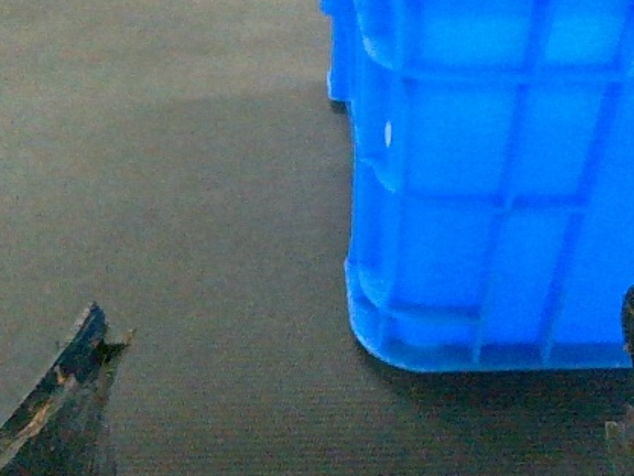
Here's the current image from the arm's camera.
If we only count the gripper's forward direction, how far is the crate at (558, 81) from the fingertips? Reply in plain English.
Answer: 10.3 centimetres or so.
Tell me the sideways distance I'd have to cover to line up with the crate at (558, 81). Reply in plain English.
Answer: 6.8 centimetres right, approximately.
